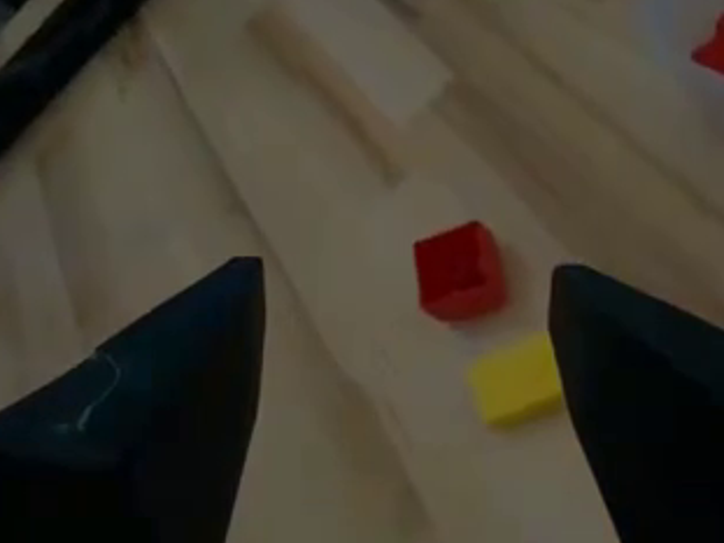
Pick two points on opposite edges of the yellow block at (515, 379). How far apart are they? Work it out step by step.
True size ~ 2.9 cm
Opposite edges: (504, 345), (529, 420)
Apparent size = sqrt((529 - 504)**2 + (420 - 345)**2) = 79 px
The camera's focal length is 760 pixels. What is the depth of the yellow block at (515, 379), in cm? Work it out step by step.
Distance = focal length * true size / apparent size = 760 * 2.9 / 79 = 27.9 cm
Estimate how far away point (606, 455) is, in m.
0.090
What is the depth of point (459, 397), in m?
0.311
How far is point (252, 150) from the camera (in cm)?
45.8
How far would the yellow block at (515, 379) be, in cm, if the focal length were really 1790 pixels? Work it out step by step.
Distance = focal length * true size / apparent size = 1790 * 2.9 / 79 = 65.7 cm
